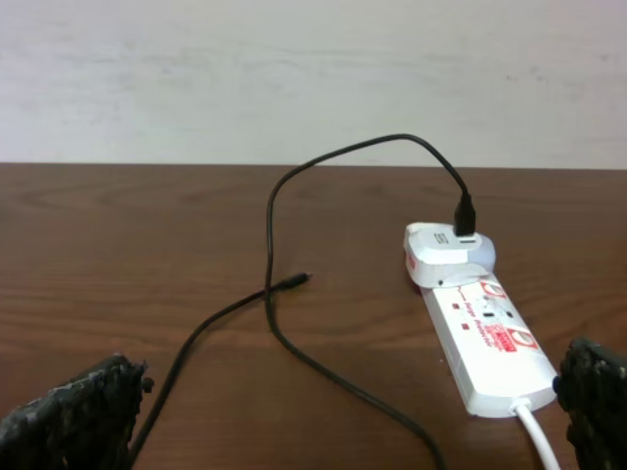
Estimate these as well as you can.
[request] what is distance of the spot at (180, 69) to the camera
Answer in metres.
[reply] Close to 0.545 metres.
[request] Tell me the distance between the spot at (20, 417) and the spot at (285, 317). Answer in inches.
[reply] Just about 11.2 inches.
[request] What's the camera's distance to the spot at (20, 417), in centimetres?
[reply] The spot at (20, 417) sits about 6.9 centimetres away.
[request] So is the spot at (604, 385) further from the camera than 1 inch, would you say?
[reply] yep
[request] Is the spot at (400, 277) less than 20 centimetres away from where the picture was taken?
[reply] nope
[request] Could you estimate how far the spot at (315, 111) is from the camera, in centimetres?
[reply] It's 56.8 centimetres away.
